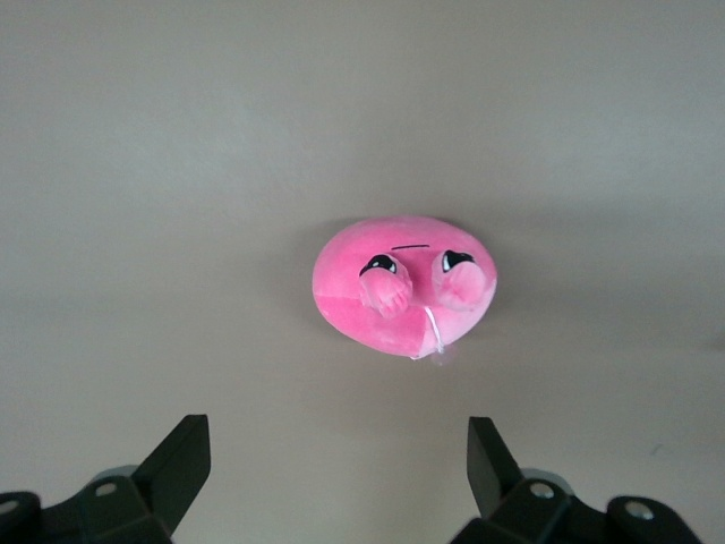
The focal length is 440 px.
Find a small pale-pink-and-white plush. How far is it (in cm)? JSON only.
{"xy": [403, 283], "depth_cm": 35.4}
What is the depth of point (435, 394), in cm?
57.2
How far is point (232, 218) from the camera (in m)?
0.523
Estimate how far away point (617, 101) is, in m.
0.491
